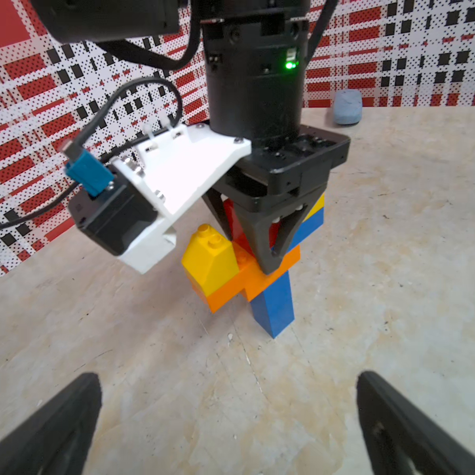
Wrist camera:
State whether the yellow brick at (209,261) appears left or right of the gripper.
Should be left.

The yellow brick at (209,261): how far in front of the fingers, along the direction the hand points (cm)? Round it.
About 9 cm, forward only.

